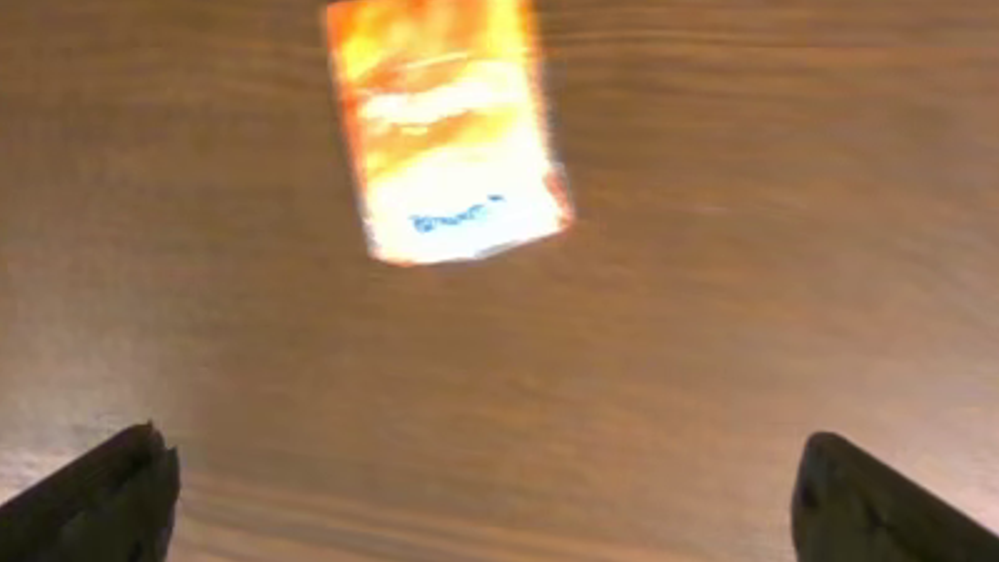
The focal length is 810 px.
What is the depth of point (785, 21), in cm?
22.5
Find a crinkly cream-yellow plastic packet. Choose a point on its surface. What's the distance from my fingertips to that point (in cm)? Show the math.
Where the fingertips would meet: pixel (478, 472), depth: about 9.5 cm
Crinkly cream-yellow plastic packet: pixel (433, 41), depth: about 21.9 cm
Ahead = object depth - fingertip depth = 21.9 - 9.5 = 12.4 cm
Right of the fingertips: about -1.2 cm
Down from the fingertips: about -7.1 cm
Straight-line distance = sqrt(ahead^2 + right^2 + down^2) = sqrt(12.4^2 + (-1.2)^2 + (-7.1)^2) = 14.3 cm
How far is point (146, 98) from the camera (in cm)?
27.1
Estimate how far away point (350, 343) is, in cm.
25.7
